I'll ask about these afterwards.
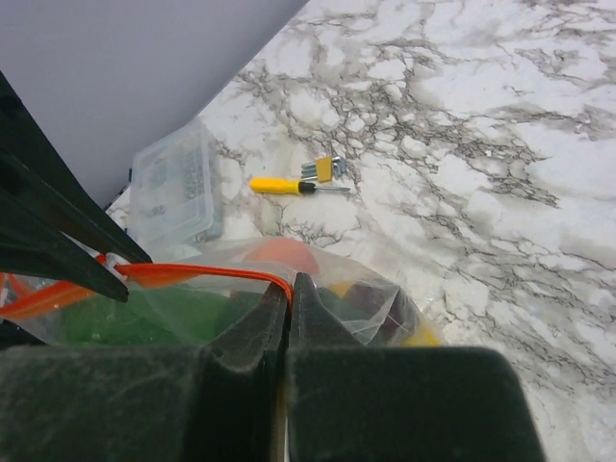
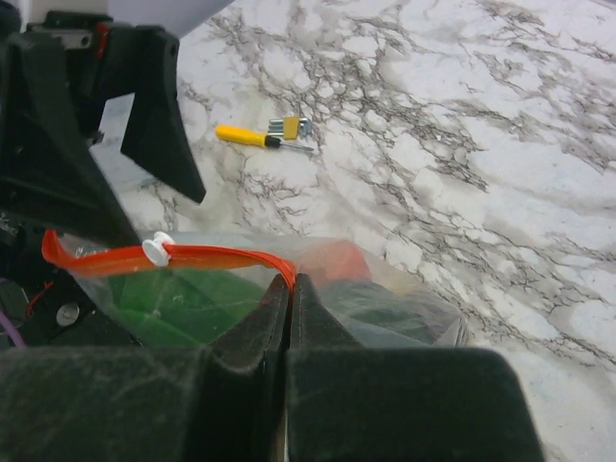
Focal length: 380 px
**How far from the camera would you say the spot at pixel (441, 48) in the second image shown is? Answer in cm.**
52.4 centimeters

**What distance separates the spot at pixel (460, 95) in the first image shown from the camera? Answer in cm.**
45.5 centimeters

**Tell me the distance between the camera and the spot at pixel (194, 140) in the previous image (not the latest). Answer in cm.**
57.1 centimeters

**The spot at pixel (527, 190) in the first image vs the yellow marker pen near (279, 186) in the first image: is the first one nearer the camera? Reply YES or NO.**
YES

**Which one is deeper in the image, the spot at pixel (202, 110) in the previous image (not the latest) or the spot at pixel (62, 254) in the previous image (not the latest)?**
the spot at pixel (202, 110) in the previous image (not the latest)

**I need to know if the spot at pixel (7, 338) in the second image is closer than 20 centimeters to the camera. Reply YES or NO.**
NO

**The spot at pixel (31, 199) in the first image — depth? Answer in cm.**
14.2 centimeters

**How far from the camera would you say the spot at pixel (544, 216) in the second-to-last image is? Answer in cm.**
35.2 centimeters

